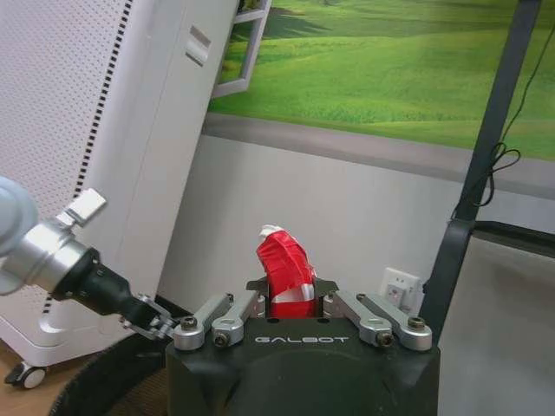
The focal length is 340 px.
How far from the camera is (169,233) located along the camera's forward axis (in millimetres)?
934

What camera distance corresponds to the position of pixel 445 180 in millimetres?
861

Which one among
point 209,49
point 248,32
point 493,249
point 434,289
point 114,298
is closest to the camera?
point 114,298

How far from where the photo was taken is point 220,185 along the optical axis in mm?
1205

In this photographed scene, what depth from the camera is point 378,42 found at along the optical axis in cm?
98.3

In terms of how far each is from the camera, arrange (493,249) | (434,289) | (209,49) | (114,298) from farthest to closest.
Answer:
(209,49) → (493,249) → (434,289) → (114,298)

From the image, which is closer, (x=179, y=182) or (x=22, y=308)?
(x=22, y=308)

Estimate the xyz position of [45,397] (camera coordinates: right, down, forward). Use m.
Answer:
(-0.478, 0.394, 0.709)

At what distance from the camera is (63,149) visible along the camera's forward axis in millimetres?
732

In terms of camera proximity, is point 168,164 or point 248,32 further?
point 248,32

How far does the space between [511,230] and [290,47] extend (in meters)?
0.884

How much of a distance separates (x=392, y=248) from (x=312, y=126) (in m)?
0.438

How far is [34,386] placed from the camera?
725 millimetres

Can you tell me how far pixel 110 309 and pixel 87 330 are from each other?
1.622ft

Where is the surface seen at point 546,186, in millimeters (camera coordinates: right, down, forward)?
(621, -55, 760)

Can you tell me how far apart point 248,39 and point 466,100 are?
758 millimetres

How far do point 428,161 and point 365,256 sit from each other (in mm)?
304

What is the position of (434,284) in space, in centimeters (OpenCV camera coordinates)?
(29.4, 13.5, 61.3)

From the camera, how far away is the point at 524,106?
797 mm

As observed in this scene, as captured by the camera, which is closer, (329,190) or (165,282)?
(329,190)

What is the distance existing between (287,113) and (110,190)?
23.96 inches

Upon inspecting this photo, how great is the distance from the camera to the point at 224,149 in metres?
1.212

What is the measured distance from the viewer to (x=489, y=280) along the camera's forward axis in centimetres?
79.4
